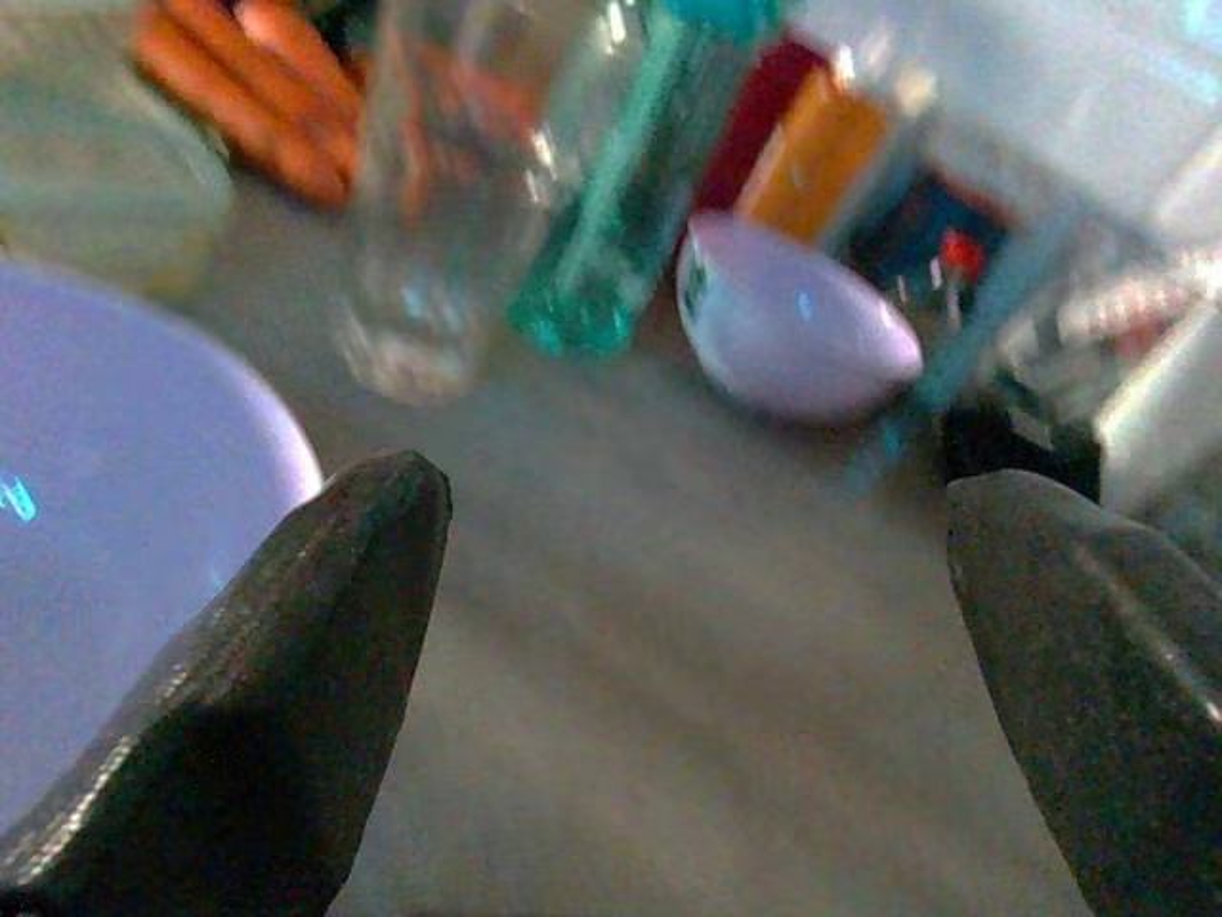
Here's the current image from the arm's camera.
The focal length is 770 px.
Compute the depth of the bowl at 787,329 in camera coordinates. 35.3 cm
how wide the bowl at 787,329 is? 12.3 cm
